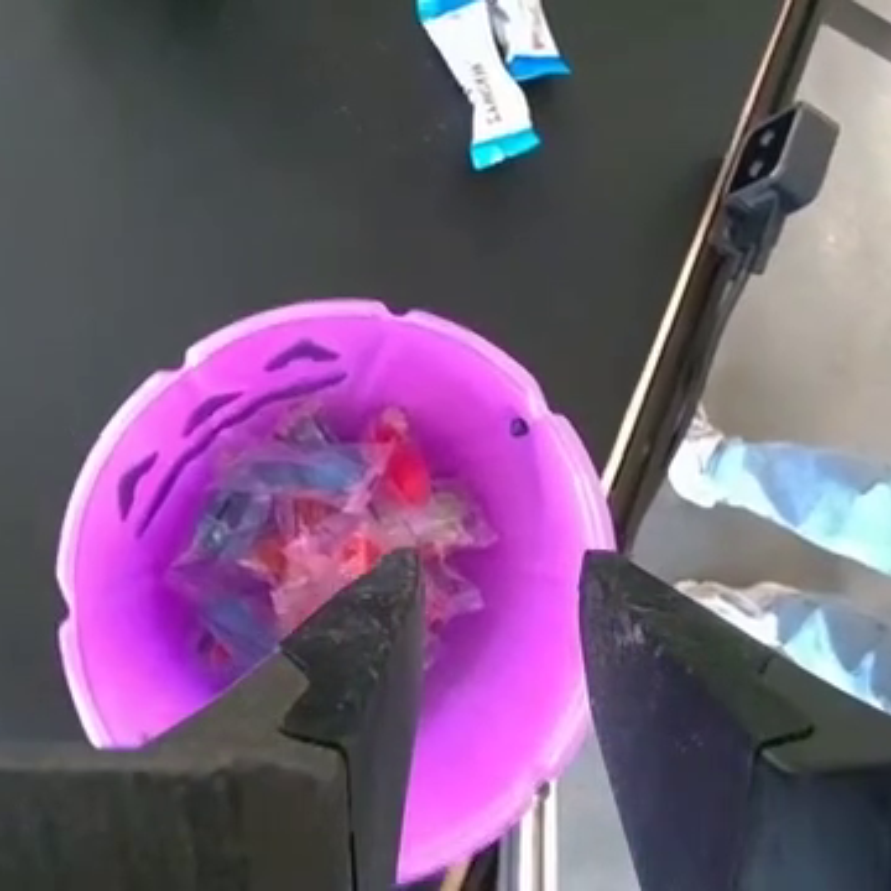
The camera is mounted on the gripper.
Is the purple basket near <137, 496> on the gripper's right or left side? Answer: left
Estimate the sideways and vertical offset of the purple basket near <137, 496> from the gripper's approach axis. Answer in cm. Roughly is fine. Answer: 12 left, 6 down
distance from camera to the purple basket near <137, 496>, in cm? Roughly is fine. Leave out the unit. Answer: 28
